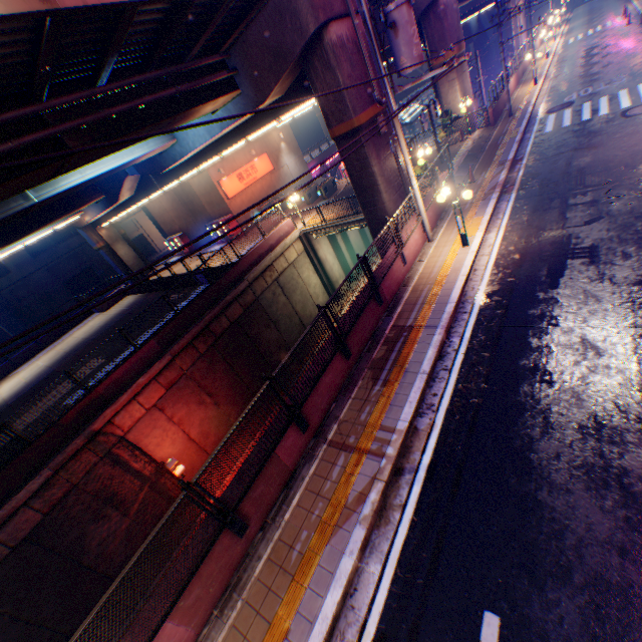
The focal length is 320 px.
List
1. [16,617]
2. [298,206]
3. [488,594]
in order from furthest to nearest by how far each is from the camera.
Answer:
[298,206], [16,617], [488,594]

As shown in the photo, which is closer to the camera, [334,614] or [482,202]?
[334,614]

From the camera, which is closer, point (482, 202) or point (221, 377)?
point (482, 202)

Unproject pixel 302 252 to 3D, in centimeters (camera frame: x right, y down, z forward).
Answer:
(-132, -488, 2281)

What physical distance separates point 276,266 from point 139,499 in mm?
14282

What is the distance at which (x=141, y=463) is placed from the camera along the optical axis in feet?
48.2

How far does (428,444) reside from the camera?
260 inches

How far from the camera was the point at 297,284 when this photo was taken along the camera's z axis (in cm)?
2244

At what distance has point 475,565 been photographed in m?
4.82

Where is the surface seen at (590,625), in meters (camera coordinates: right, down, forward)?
(3.29, 3.72, 3.92)

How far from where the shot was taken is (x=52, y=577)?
1227 centimetres

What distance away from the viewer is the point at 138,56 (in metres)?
9.68

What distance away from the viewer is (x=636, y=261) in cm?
789

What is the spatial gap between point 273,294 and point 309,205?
402 inches

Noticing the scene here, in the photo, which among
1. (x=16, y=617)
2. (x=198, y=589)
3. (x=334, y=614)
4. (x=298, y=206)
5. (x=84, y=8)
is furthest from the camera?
(x=298, y=206)

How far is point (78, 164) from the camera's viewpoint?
32.4 feet

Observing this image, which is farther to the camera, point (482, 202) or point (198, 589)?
point (482, 202)

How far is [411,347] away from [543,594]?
532 centimetres

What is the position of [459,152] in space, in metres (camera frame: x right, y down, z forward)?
(8.51, -10.30, 19.67)

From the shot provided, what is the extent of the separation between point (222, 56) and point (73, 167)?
22.0 feet

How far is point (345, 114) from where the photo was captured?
12.1 m

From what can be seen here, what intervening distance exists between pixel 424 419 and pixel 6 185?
11.5m

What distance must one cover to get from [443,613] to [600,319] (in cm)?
660
